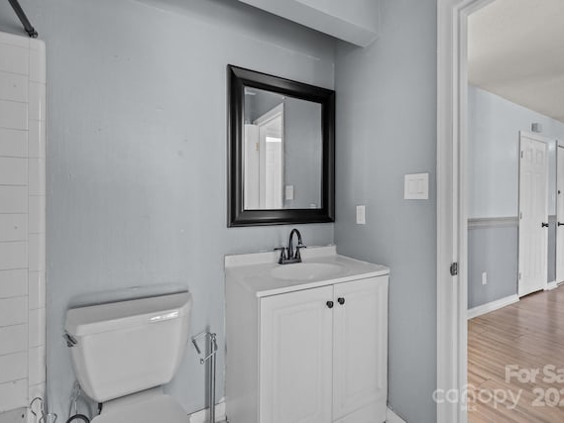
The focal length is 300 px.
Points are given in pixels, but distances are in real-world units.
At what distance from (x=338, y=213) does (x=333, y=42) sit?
1172 mm

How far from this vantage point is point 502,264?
3339 millimetres

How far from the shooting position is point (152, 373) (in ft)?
4.23

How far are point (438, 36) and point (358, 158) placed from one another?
73cm

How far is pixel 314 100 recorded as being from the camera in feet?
6.56

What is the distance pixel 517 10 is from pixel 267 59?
1667 mm

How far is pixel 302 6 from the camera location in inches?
56.6

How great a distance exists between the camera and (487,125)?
10.6ft

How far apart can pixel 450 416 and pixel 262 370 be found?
873 mm

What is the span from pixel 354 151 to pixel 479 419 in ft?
5.48

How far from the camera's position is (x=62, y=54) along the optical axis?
1.35 metres

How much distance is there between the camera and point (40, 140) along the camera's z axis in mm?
1284

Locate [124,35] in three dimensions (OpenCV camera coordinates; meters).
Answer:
(-0.76, -0.85, 1.46)

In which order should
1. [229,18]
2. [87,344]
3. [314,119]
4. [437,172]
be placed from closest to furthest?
[87,344] < [437,172] < [229,18] < [314,119]

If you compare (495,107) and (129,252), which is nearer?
(129,252)

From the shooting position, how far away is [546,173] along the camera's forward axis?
12.8 feet

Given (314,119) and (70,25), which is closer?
(70,25)

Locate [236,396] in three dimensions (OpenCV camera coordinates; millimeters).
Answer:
(-227, 932, 1511)

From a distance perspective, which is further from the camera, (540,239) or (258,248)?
(540,239)

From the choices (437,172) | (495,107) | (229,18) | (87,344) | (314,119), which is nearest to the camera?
(87,344)

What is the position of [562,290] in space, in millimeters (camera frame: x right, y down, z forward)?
(3718, 1051, 3854)

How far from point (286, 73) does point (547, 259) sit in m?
4.33

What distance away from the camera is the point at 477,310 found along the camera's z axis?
10.2ft
